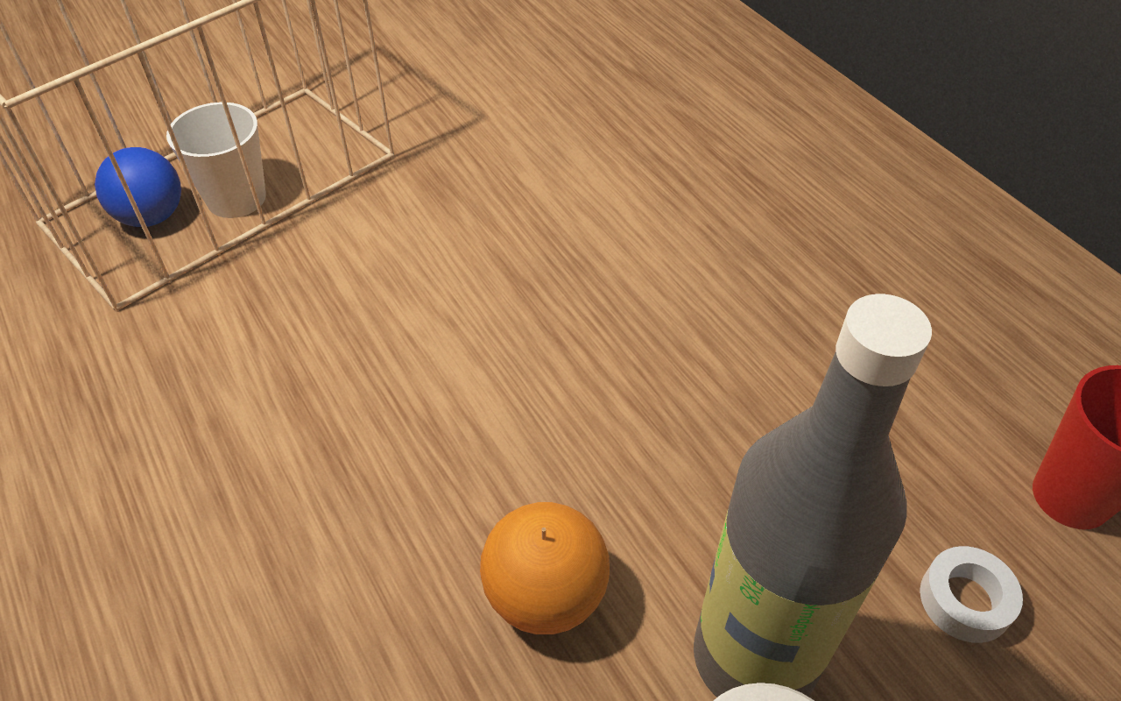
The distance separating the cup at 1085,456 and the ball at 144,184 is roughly 71.6 cm.
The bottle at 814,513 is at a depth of 39.1 cm.
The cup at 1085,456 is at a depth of 56.8 cm.
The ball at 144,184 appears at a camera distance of 76.5 cm.
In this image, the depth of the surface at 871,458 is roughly 37.7 cm.
